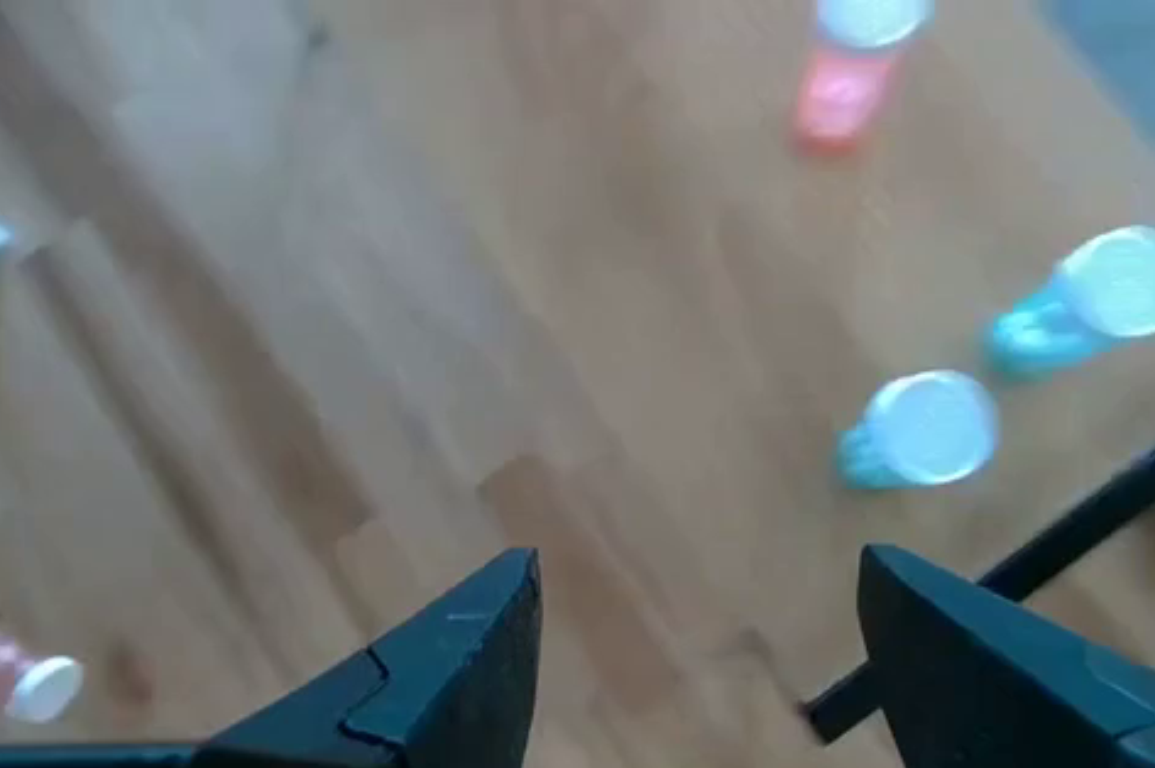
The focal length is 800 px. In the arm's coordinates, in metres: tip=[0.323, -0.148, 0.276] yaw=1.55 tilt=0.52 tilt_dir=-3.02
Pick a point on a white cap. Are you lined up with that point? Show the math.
White cap: at (1129, 267)
Spot straight below the gripper: (708, 571)
Offset right in the image ≈ 0.100 m
Offset up in the image ≈ 0.071 m
Image right, in the arm's axes = (cos(yaw), sin(yaw)) = (cos(1.55), sin(1.55)) = (0.021, 1.000)
Image up, in the arm's axes = (-sin(yaw), cos(yaw)) = (-1.000, 0.021)
Move = offset right × image right + offset up × image up = 0.100 × (0.021, 1.000) + 0.071 × (-1.000, 0.021) = (-0.069, 0.101) m
Goal = tip + move = (0.323, -0.148) + (-0.069, 0.101) = (0.254, -0.047) m
Length of the move = √((-0.069)² + 0.101²) = 0.122 m
Lined up (within 0.02 m)? 0.122 ≥ 0.02, so no
